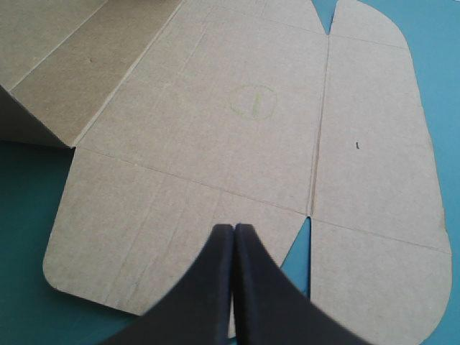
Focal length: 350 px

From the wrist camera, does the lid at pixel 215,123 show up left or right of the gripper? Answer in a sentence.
With respect to the fingers, the lid at pixel 215,123 is located on the left.

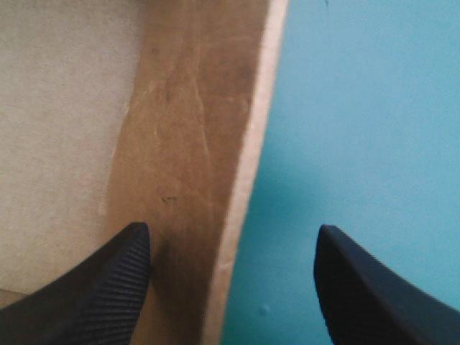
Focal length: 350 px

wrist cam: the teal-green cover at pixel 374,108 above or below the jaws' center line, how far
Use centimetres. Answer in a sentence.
In the wrist view, the vertical jog that puts the tool tip in line with the teal-green cover at pixel 374,108 is 3.0 centimeters up.

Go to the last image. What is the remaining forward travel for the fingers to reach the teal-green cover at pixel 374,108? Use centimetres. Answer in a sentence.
The along-axis distance from the fingertips to the teal-green cover at pixel 374,108 works out to 8.2 centimeters.

